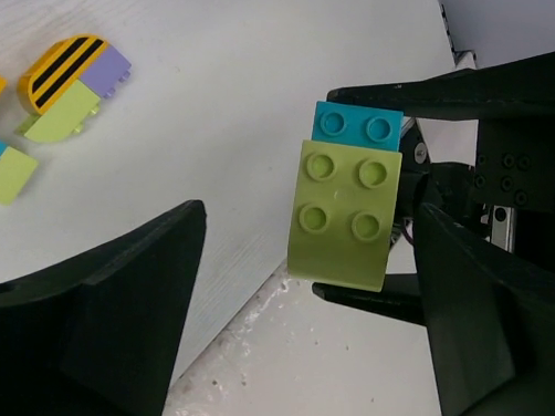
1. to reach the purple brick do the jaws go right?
nope
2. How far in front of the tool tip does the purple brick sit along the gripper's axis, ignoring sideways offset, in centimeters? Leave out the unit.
14.5
